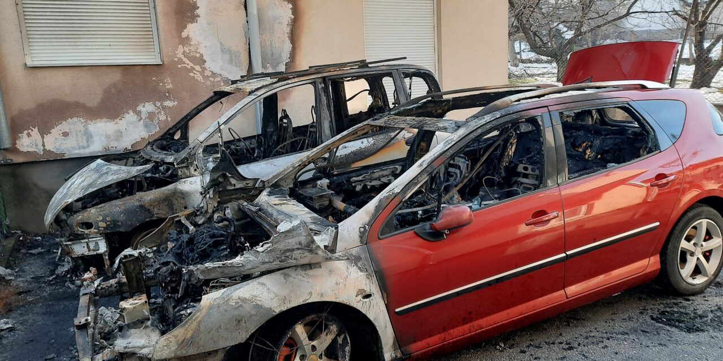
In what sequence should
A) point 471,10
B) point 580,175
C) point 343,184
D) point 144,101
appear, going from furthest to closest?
1. point 471,10
2. point 144,101
3. point 343,184
4. point 580,175

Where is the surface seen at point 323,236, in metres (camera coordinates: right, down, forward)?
(-0.20, 0.30, 2.82)

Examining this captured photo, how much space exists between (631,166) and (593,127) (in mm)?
1119

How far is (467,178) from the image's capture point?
3.66 metres

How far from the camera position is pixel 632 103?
3682 mm

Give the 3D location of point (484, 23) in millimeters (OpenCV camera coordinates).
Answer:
(2326, -2967, 9992)

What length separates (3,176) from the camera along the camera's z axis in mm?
6746

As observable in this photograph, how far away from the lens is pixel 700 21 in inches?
431

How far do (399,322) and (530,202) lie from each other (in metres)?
1.05

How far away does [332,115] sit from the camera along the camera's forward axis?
550cm

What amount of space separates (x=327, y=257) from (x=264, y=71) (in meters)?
5.96

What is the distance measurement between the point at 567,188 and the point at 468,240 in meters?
0.78

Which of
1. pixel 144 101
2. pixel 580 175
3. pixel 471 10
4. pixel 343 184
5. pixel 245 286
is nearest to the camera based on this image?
pixel 245 286

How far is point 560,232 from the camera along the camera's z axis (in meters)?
3.15

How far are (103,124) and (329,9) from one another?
3822 millimetres

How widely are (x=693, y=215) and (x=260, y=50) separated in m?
6.09

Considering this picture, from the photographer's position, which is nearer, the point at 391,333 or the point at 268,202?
the point at 391,333

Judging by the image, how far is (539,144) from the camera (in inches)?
157

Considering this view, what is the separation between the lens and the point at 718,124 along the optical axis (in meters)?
3.87

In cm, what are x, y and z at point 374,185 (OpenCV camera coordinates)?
(10, 4, 433)

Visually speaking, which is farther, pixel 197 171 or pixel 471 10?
pixel 471 10

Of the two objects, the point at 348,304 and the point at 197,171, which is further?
the point at 197,171

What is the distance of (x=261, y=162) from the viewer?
517 cm
